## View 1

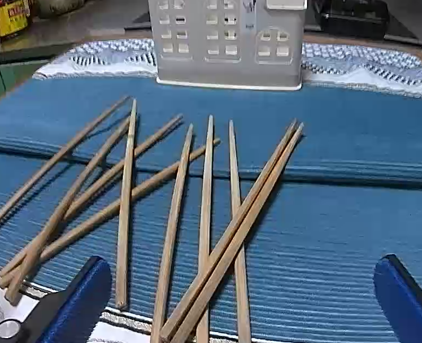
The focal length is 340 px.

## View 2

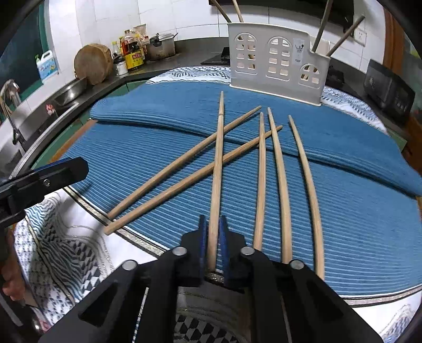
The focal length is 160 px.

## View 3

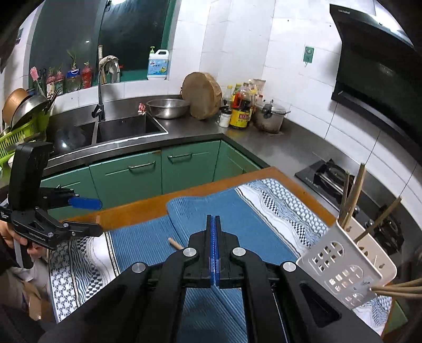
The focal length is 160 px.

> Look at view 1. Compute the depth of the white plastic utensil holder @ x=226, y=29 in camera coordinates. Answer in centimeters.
Approximately 36.8cm
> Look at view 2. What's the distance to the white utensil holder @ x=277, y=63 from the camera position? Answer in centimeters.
Approximately 21.5cm
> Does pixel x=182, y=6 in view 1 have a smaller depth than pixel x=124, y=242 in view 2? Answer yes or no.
No
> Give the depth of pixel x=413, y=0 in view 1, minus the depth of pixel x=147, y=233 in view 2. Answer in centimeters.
79.9cm
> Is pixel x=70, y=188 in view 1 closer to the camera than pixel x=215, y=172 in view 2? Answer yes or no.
No
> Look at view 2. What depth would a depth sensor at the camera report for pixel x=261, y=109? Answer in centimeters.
Approximately 22.7cm
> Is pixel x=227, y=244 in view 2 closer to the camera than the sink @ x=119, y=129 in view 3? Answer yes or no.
Yes
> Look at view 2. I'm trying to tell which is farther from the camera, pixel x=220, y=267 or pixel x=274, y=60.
Pixel x=274, y=60
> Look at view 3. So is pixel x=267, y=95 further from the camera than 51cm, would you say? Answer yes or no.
Yes
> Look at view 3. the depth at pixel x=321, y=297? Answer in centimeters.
Approximately 4.1cm
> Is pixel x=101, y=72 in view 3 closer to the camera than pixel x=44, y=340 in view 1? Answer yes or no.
No
